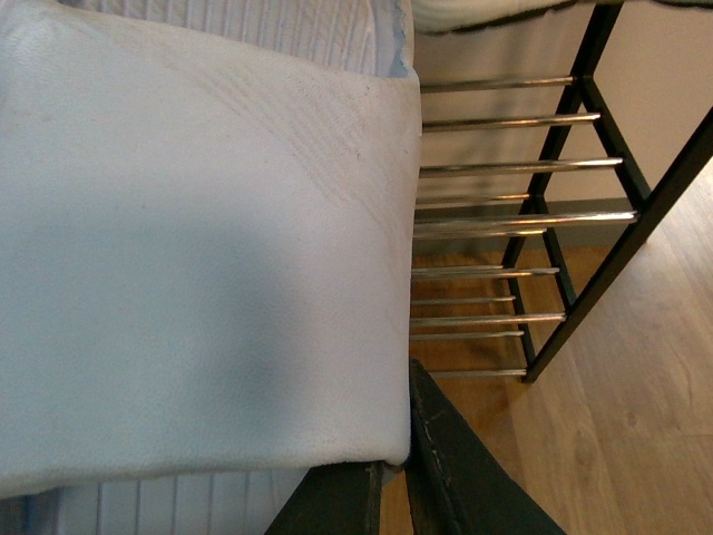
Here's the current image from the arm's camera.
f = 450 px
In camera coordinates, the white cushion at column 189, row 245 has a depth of 6.9 centimetres.
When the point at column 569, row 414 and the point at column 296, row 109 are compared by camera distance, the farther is the point at column 569, row 414.
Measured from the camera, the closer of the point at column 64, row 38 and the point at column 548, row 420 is the point at column 64, row 38.
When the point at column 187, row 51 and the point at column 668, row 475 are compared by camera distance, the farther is the point at column 668, row 475.
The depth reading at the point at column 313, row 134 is 7.9 centimetres.
